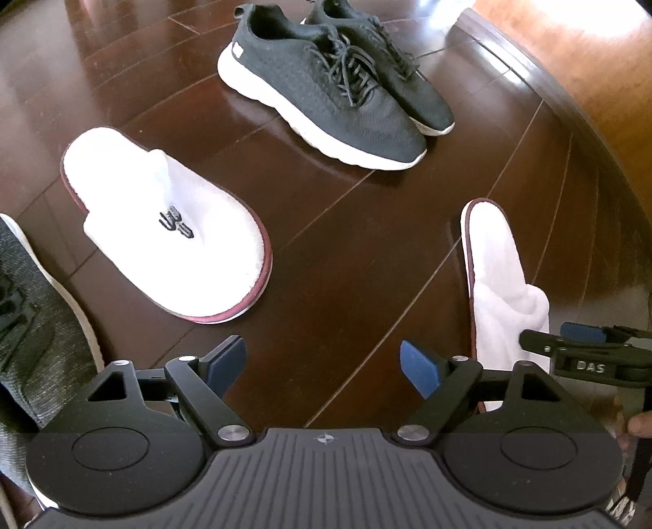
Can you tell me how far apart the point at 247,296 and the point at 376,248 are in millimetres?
136

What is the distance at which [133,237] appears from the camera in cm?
19.6

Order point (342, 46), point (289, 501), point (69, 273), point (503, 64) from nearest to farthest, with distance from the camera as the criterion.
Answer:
1. point (289, 501)
2. point (69, 273)
3. point (342, 46)
4. point (503, 64)

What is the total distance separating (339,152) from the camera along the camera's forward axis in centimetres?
28.9

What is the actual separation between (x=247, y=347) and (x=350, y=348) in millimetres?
86

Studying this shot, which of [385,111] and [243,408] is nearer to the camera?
[243,408]

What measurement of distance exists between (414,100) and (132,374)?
37.4 cm

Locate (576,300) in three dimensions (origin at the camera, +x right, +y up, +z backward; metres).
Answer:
(0.387, -0.041, -0.360)

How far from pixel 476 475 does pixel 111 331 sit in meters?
0.268

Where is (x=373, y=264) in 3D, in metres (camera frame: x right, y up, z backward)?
(0.042, 0.009, -0.284)

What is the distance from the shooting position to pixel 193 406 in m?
0.071

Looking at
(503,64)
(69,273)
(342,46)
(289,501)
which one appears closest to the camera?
(289,501)

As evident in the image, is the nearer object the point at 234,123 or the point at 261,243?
the point at 261,243

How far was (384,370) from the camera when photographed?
0.839 feet

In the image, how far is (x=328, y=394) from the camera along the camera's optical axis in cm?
23.8

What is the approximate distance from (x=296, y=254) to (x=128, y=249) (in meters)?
0.144

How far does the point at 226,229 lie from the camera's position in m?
0.219

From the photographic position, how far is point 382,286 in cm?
28.0

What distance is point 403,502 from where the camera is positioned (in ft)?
0.137

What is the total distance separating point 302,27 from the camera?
10.35 inches

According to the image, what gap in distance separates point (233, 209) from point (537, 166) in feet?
1.691

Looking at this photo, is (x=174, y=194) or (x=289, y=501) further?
(x=174, y=194)

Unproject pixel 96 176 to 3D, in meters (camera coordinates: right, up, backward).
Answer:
(-0.224, 0.095, -0.220)
